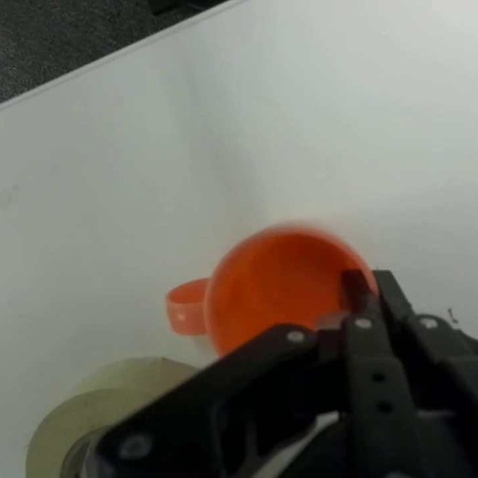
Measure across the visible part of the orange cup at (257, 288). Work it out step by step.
Actual span: about 7.8 cm
Edges: (168, 313), (362, 259)
Span in the image = sqrt((362 - 168)^2 + (313 - 259)^2) = 201 px
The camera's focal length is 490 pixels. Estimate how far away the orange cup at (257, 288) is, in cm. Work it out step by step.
Distance from the camera = focal length * actual span / span in the image = 490 * 7.8 / 201 = 19.0 cm
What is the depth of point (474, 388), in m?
0.09
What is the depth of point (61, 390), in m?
0.23
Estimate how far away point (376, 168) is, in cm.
17.9
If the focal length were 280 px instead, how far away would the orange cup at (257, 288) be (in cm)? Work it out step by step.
Distance from the camera = focal length * actual span / span in the image = 280 * 7.8 / 201 = 10.9 cm
